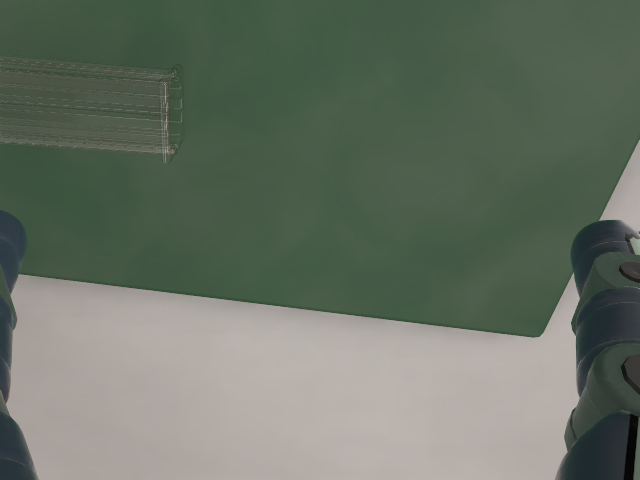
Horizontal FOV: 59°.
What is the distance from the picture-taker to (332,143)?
0.20m

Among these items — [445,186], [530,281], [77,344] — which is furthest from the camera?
[77,344]

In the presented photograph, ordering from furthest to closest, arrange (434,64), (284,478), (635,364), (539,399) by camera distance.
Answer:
(284,478)
(539,399)
(434,64)
(635,364)

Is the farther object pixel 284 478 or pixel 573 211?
pixel 284 478

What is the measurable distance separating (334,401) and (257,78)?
0.17 m

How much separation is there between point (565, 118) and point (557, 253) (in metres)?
0.06

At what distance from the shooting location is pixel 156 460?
309 mm

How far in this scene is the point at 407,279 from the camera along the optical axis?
9.13 inches

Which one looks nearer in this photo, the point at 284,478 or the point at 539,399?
the point at 539,399

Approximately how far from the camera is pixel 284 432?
0.30 meters

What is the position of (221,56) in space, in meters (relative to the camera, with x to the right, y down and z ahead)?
(-0.032, -0.060, 0.183)

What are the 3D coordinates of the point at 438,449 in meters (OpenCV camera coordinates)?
(0.065, 0.116, 0.311)

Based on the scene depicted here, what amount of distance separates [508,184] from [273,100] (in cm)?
9.2

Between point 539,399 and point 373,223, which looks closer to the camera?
point 373,223

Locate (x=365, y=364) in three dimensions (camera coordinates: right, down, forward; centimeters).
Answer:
(2.2, 6.1, 27.6)

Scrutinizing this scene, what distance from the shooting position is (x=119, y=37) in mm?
179

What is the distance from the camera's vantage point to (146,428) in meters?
0.29

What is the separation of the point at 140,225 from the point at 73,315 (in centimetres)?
7.1

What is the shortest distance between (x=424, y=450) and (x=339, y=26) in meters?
0.23

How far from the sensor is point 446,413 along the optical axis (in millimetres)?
296

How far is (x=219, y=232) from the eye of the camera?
21.8 cm

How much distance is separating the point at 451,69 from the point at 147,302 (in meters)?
0.16

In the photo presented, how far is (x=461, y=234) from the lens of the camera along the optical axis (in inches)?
8.72
